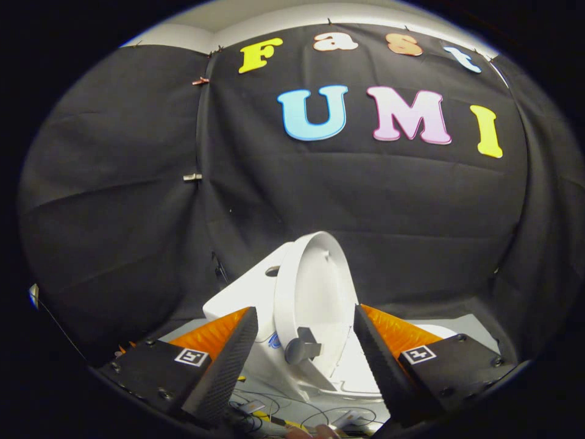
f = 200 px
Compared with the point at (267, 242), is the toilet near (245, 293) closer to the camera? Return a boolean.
true
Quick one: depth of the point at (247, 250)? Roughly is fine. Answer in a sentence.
It's roughly 114 cm from the lens.
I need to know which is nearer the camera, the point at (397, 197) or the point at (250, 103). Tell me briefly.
The point at (397, 197), it seems.
